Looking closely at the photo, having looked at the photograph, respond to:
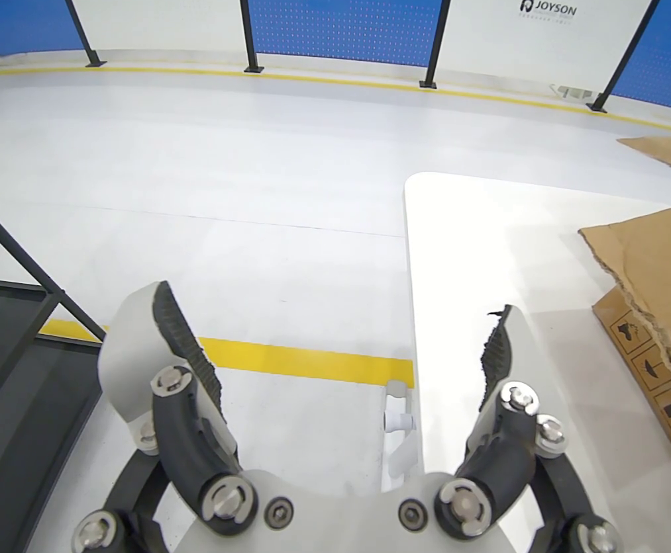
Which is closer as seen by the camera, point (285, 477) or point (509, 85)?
point (285, 477)

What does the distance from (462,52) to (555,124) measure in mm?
849

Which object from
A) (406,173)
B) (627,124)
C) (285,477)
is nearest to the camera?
(285,477)

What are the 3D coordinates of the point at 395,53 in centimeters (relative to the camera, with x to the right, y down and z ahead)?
(44.5, -165.5, 236.3)

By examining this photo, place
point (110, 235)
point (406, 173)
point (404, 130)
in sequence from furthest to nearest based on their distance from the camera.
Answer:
point (404, 130) → point (406, 173) → point (110, 235)

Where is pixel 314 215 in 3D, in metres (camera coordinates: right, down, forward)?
(-0.092, -0.272, 1.452)

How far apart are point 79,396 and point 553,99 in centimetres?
341.6

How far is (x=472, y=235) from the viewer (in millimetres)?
400

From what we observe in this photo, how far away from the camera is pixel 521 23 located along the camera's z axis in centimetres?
213.1

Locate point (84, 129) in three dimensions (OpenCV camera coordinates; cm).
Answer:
(-147.5, -86.4, 184.8)

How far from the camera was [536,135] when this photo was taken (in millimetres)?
2071

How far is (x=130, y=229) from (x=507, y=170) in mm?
1931

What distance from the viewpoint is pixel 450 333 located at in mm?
304

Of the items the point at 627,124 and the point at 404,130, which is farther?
the point at 627,124

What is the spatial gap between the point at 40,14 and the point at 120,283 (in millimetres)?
2777

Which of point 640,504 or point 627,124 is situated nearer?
point 640,504

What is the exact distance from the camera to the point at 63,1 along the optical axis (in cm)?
224.4

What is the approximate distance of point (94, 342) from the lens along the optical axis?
37.45 inches

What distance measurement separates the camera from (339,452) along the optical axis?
0.846 metres

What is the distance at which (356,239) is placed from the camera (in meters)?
1.365

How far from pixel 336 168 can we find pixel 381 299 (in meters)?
0.851

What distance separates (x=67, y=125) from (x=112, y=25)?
1127 mm

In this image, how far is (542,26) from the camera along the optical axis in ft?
6.985
